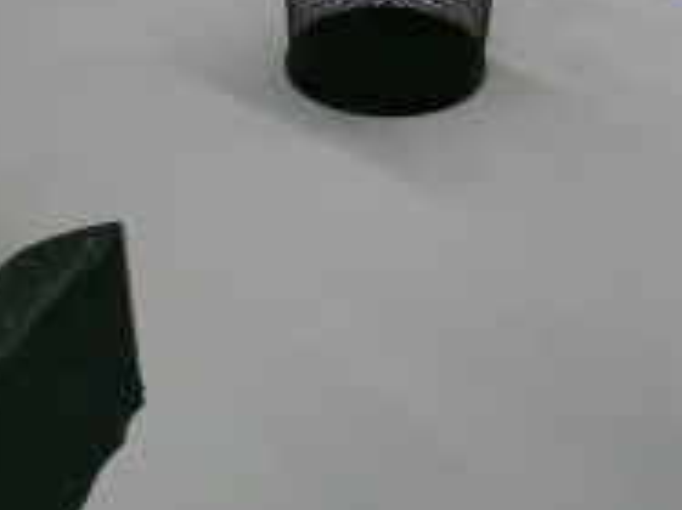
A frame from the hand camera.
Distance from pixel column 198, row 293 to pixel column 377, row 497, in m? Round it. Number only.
0.08

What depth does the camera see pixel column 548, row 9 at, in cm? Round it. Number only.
37

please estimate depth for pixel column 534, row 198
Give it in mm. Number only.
258

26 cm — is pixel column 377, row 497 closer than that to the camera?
yep

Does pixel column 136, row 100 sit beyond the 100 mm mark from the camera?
yep

